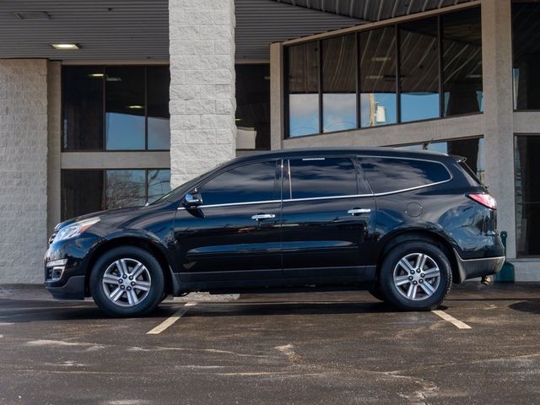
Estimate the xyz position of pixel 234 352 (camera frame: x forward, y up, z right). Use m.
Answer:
(6.44, -1.15, -0.27)

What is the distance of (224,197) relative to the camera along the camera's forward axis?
29.6ft

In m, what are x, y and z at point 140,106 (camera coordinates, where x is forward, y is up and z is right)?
(20.52, 2.35, -3.17)

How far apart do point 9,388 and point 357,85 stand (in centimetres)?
1369

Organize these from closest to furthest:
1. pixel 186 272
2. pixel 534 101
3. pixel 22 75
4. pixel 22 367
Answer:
pixel 22 367, pixel 186 272, pixel 534 101, pixel 22 75

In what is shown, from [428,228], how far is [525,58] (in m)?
8.01

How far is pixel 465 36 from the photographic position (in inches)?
636

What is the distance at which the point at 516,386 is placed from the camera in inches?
200

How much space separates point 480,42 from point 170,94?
23.0 ft

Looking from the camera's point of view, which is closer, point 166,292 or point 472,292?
point 166,292

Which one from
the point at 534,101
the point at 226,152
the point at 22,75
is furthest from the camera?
the point at 22,75

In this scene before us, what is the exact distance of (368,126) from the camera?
1766 centimetres

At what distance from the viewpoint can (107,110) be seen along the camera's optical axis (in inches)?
810

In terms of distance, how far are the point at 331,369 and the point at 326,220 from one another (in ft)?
11.0

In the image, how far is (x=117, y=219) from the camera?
29.2ft

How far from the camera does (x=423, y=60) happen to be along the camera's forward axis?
55.3ft

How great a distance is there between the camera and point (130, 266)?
8.94 m

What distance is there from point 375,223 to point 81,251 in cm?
316

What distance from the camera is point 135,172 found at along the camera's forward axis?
2033cm

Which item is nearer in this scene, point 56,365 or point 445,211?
point 56,365

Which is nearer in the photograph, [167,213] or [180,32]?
[167,213]

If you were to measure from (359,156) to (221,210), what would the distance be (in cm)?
165

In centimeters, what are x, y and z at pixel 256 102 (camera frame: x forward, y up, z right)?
(2011, 240, -33)
